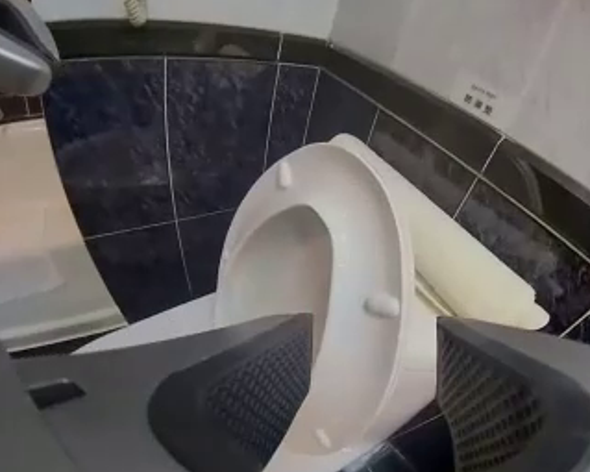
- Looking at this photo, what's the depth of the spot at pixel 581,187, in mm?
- It's 205 mm away.
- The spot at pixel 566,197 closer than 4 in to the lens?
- no
